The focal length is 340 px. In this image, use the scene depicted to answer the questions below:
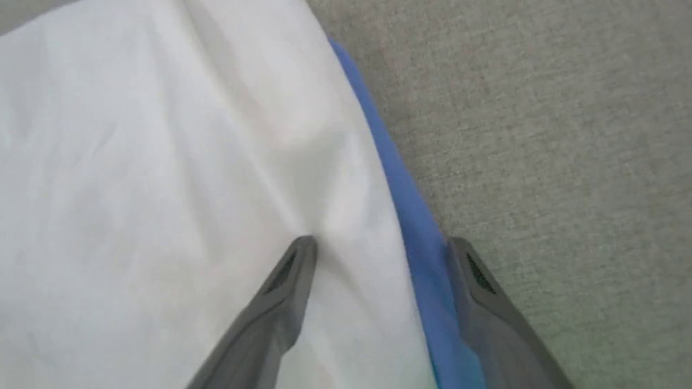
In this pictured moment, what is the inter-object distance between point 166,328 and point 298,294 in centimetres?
5.6

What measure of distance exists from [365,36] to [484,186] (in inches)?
2.84

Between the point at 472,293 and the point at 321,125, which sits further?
the point at 321,125

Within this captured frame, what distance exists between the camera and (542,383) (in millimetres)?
56

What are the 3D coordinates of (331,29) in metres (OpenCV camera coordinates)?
(-0.005, -0.064, 0.136)

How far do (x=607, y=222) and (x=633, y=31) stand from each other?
0.066 m

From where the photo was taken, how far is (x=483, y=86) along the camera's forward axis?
4.37 inches

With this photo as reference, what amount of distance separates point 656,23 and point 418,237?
10.6 cm

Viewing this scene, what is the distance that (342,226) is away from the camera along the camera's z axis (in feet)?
0.355

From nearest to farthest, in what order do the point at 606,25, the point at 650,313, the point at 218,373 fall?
1. the point at 218,373
2. the point at 650,313
3. the point at 606,25

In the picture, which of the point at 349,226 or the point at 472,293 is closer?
the point at 472,293

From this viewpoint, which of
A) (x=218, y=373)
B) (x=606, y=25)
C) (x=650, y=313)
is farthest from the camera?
(x=606, y=25)

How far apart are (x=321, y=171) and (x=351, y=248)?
0.027 meters

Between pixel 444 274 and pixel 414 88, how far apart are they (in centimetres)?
6.4

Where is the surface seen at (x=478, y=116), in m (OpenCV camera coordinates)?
(0.043, -0.025, 0.109)

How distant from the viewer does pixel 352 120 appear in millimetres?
109

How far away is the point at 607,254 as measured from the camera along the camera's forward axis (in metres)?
0.091

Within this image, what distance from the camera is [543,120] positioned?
0.338 feet

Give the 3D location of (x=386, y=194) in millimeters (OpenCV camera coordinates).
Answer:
(13, 0, 106)

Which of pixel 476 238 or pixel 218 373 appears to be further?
pixel 476 238

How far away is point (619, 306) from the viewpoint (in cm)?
8.8

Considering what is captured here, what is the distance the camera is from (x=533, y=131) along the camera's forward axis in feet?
0.338

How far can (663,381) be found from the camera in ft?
0.266
